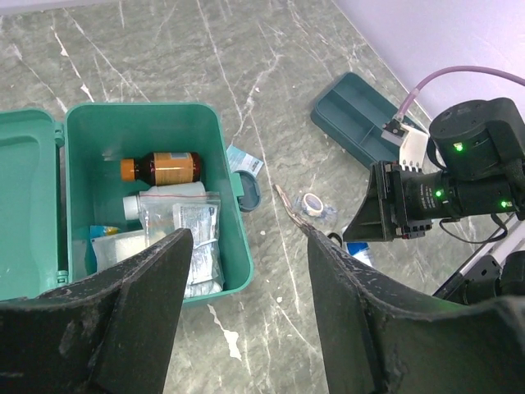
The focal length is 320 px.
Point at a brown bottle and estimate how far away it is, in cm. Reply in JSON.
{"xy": [156, 168], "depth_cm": 40.5}
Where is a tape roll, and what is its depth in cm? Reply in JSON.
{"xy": [312, 204], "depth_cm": 48.7}
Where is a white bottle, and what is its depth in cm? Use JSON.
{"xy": [184, 189], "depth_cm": 40.8}
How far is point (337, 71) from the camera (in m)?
0.662
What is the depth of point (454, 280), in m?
0.530
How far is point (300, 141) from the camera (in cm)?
55.4
